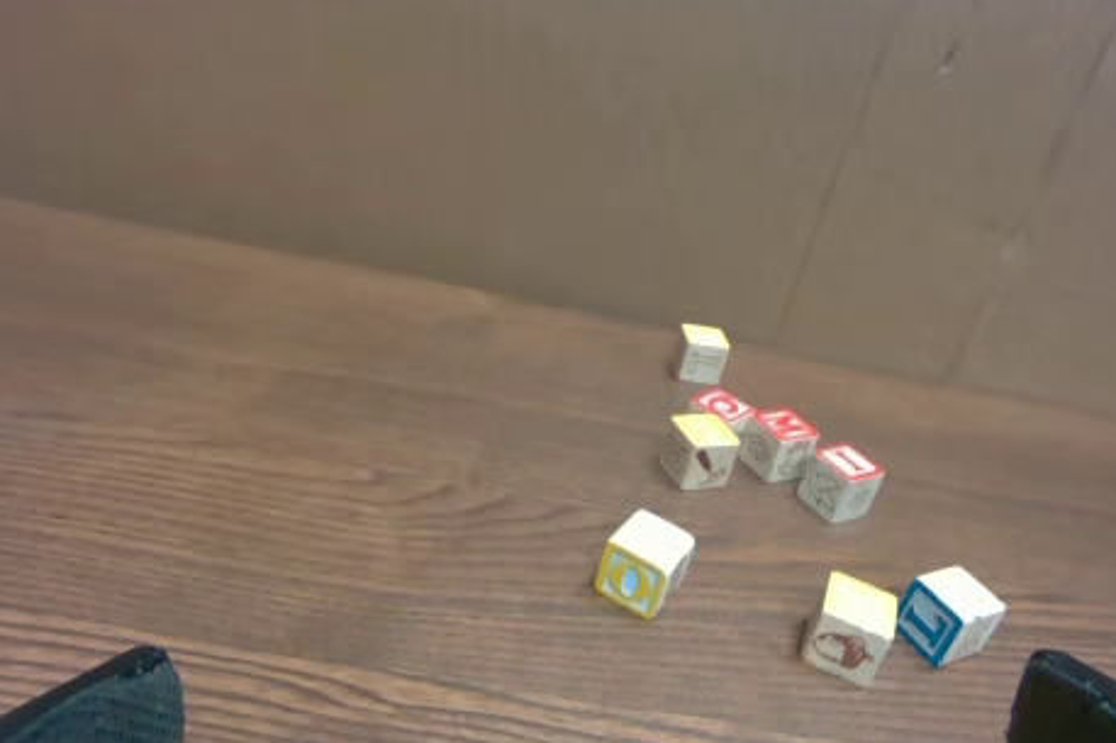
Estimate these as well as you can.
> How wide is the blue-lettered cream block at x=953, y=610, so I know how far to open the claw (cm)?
4.0 cm
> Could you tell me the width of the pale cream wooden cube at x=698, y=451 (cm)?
4.1 cm
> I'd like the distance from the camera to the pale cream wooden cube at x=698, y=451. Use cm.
41.8 cm
